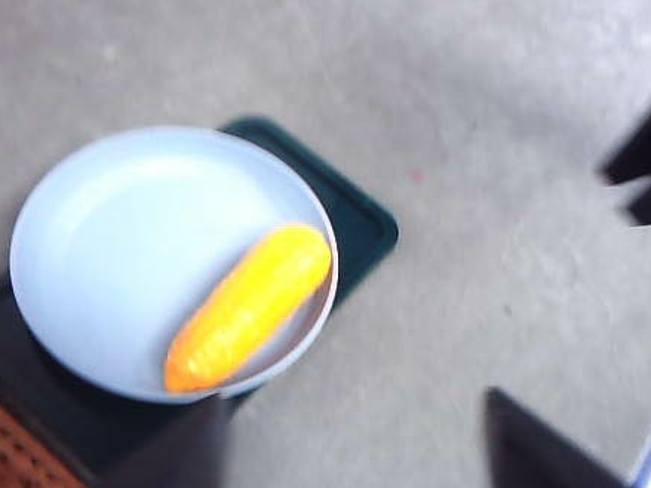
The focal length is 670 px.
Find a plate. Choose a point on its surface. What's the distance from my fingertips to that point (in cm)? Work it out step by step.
Where the fingertips would meet: pixel (362, 409), depth: about 12.3 cm
Plate: pixel (125, 246), depth: about 45.7 cm
Ahead = object depth - fingertip depth = 45.7 - 12.3 = 33.4 cm
Right of the fingertips: about -15.8 cm
Down from the fingertips: about -3.0 cm
Straight-line distance = sqrt(ahead^2 + right^2 + down^2) = sqrt(33.4^2 + (-15.8)^2 + (-3.0)^2) = 37.1 cm
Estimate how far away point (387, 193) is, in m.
0.544
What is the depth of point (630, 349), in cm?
51.4
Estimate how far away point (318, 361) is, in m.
0.449
